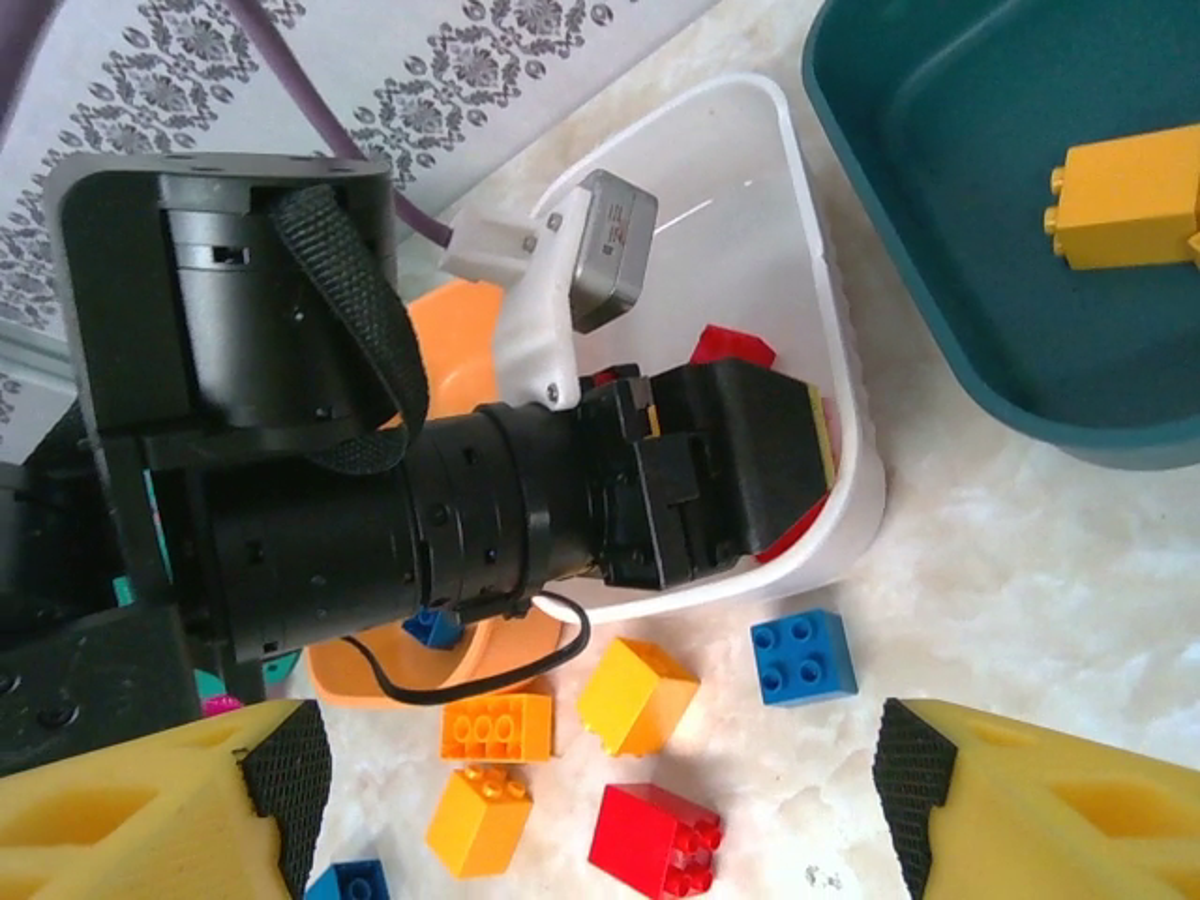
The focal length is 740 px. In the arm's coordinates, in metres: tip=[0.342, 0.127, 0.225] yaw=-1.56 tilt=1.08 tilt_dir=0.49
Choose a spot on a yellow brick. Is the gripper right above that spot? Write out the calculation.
Yellow brick: pixel (1125, 197)
Going straight down, the gripper lands at: (1030, 775)
Error right in the image ≈ 0.078 m
Error up in the image ≈ 0.173 m
Image right, in the arm's axes = (cos(yaw), sin(yaw)) = (cos(-1.56), sin(-1.56)) = (0.011, -1.000)
Image up, in the arm's axes = (-sin(yaw), cos(yaw)) = (1.000, 0.011)
Move = error right × image right + error up × image up = 0.078 × (0.011, -1.000) + 0.173 × (1.000, 0.011) = (0.174, -0.076) m
New position = tip + move = (0.342, 0.127) + (0.174, -0.076) = (0.516, 0.051) m
Distance to move = √(0.174² + (-0.076)²) = 0.190 m
Lined up (within 0.02 m)? 0.190 ≥ 0.02, so no
